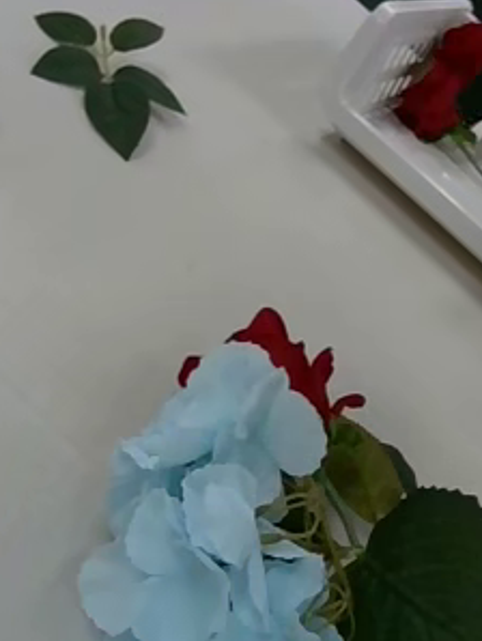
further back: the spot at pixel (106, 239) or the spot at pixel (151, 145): The spot at pixel (151, 145).
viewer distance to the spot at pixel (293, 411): 32.6 cm.
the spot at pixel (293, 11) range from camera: 100.1 cm.
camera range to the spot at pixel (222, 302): 53.6 cm.
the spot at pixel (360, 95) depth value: 80.9 cm.
